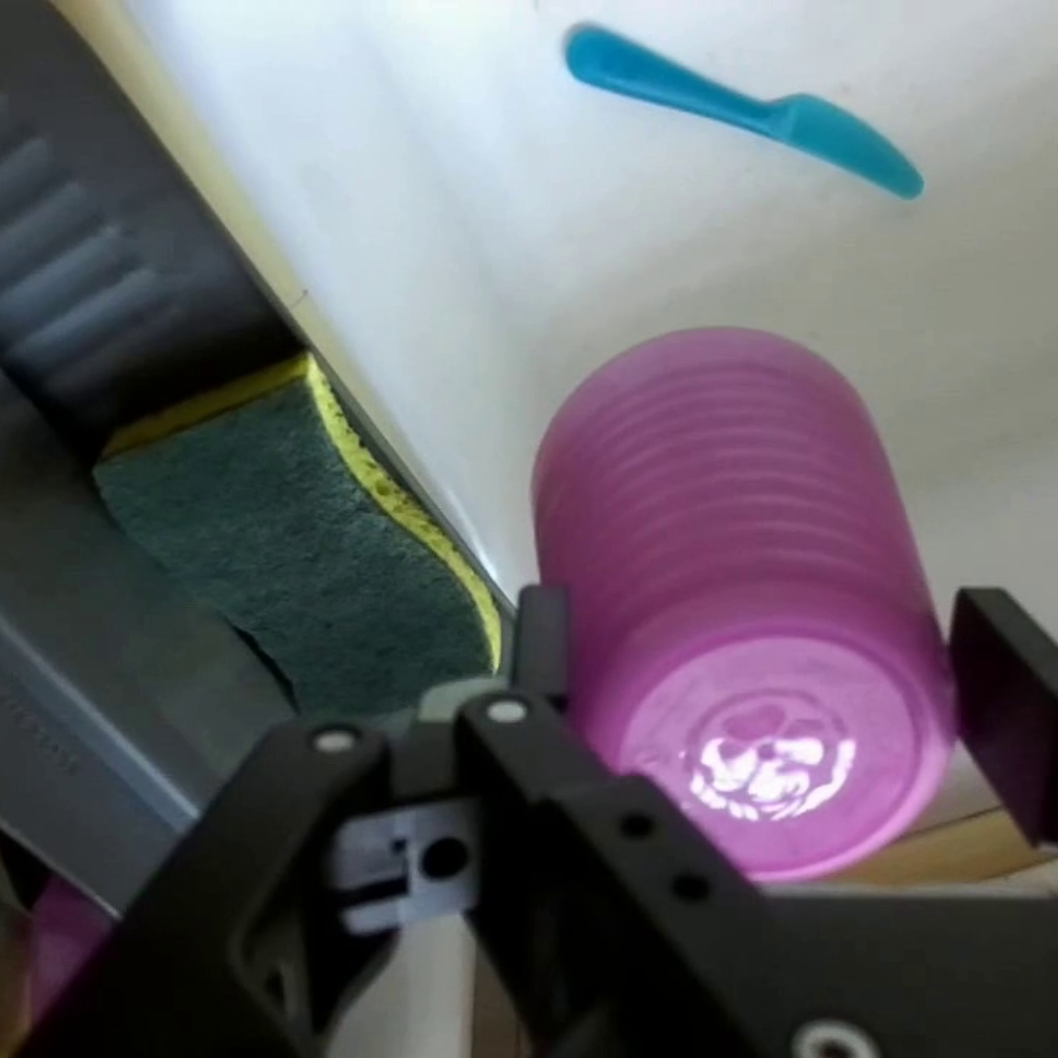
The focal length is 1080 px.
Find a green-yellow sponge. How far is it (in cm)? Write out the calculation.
Pixel: (299, 542)
Edge pixels: (223, 615), (396, 480)
Apparent size = sqrt((396 - 223)**2 + (615 - 480)**2) = 219 px
Physical size ~ 6.8 cm
Distance from the camera = focal length * physical size / apparent size = 1080 * 6.8 / 219 = 33.5 cm
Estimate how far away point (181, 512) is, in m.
0.302
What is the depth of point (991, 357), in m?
0.542
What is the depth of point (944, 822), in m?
0.490
